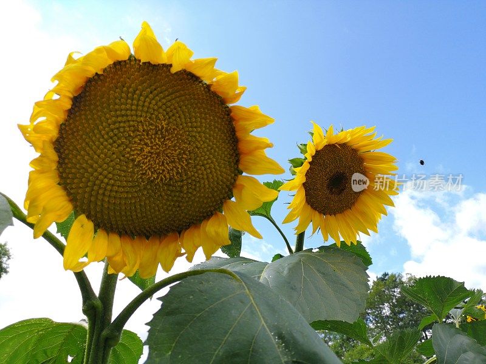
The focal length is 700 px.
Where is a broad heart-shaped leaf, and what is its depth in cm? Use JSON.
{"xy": [310, 281], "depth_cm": 84.3}
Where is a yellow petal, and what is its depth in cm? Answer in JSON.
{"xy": [78, 241], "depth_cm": 70.5}
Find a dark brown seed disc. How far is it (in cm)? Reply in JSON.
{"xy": [147, 150], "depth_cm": 70.3}
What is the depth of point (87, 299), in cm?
69.6
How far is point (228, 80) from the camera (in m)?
0.74
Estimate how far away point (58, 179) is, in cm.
70.8
